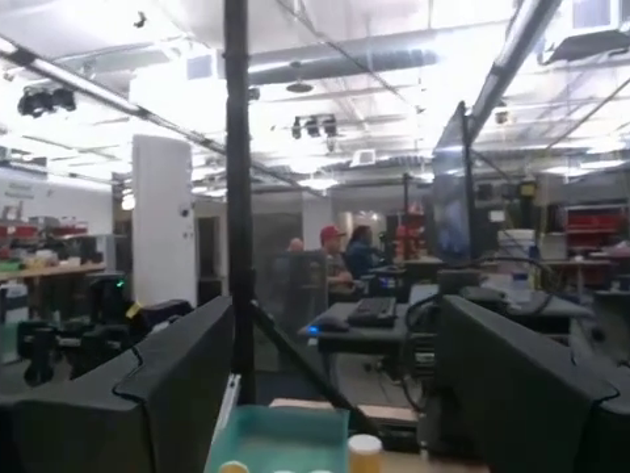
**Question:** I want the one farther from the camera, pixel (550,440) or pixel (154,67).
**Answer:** pixel (154,67)

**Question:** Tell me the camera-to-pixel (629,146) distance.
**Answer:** about 4.72 m

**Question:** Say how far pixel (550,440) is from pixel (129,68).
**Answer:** about 4.46 m

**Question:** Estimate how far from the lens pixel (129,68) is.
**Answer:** about 3.85 m

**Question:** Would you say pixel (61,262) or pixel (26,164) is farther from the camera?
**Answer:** pixel (26,164)

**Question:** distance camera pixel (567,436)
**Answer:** about 0.06 m

